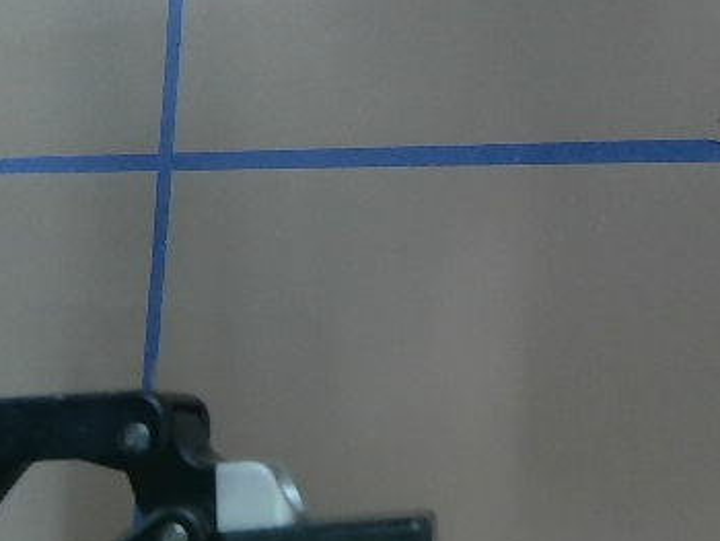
1. Find the distance between pixel (64,177) and the camera.
Roughly 58.1 centimetres.
2. Find the distance between pixel (309,305) and the camera.
Roughly 49.1 centimetres.
3. Find the distance between pixel (437,46) and the camera.
Roughly 46.2 centimetres.
4. Find the distance between pixel (293,383) and the camera.
Roughly 49.4 centimetres.
